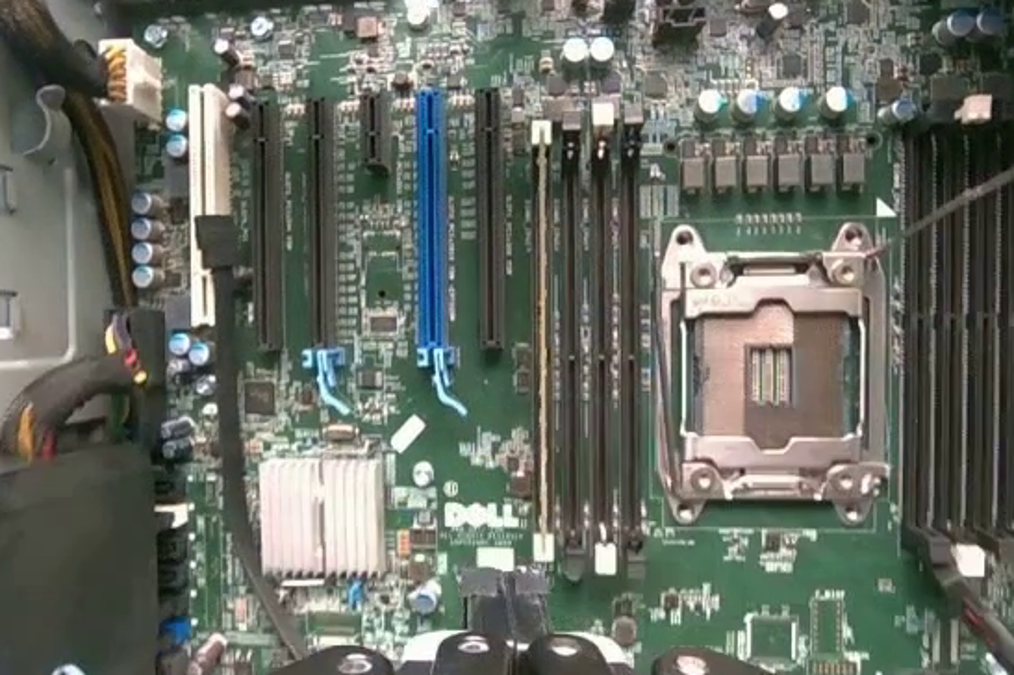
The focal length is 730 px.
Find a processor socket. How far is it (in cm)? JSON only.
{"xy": [773, 334], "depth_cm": 24.7}
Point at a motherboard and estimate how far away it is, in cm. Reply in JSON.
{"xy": [599, 321], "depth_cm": 25.5}
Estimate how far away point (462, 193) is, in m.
0.262
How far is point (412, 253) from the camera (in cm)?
26.5
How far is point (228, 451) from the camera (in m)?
0.270
